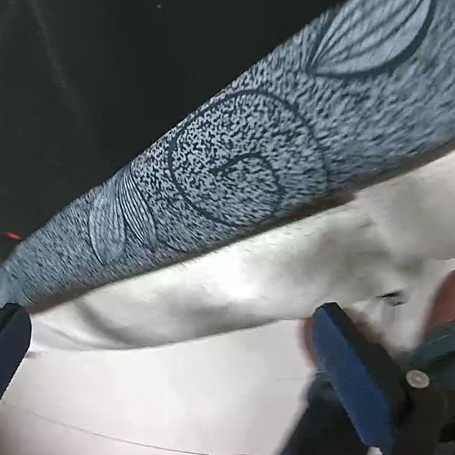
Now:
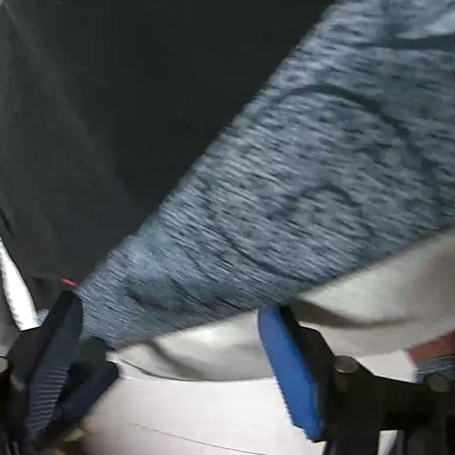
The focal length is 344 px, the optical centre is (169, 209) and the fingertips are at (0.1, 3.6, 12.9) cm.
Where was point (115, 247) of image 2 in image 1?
[80, 197]
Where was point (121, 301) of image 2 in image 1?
[73, 245]
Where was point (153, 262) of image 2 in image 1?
[114, 206]
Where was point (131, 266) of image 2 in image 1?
[93, 210]
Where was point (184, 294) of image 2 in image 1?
[132, 236]
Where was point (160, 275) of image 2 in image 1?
[116, 217]
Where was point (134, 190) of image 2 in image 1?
[103, 149]
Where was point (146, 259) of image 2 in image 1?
[108, 203]
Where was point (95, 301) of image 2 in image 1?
[45, 248]
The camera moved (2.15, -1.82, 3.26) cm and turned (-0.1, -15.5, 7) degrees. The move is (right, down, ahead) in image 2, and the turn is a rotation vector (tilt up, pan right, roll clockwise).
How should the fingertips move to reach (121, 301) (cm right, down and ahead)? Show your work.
Match in image 1: (73, 245)
Lens distortion: small
Without the rotation = (73, 245) rotated by (0.1, 15.5, -7) degrees = (173, 249)
Shift in x = 173 − 121 = 52 px
Pixels from centre = 173 − 169 = 4 px
Depth = (focal length × move right − pixels from centre × move ahead) ÷ shift = (344 × 2.15 − 4 × 3.26) ÷ 52 = (739.6 − 13.04) ÷ 52 = 726.56 ÷ 52 = 14.0 cm
Right of the camera ≈ -2.0 cm
Down from the camera ≈ 3.9 cm
From the fingertips = (right, down, depth) − fingertips = (-2.0, 3.9, 14.0) − (0.1, 3.6, 12.9) = (-2.1, 0.3, 1.1) cm
Would closing now pinch that exact spot? maybe
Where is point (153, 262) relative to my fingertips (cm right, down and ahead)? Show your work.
Match in image 1: (114, 206)
Lens distortion: small
Without the rotation = (114, 206) rotated by (0.1, 15.5, -7) degrees = (207, 206)
Shift in y = 206 − 262 = -56 px
Pixels from centre = 206 − 209 = -3 px
Depth = (focal length × move down − pixels from centre × move ahead) ÷ shift = (344 × (-1.82) − (-3) × 3.26) ÷ (-56) = (-626.08 − (-9.78)) ÷ (-56) = -616.3 ÷ (-56) = 11.0 cm
Right of the camera = (x − centre x) × depth ÷ focal length = (153 − 169) × 11.0 ÷ 344 = -0.5 cm
Down from the camera = (y − centre y) × depth ÷ focal length = (262 − 209) × 11.0 ÷ 344 = 1.7 cm
From the fingertips = (right, down, depth) − fingertips = (-0.5, 1.7, 11.0) − (0.1, 3.6, 12.9) = (-0.6, -1.9, -1.9) cm
Would closing now pinch that exact spot? no
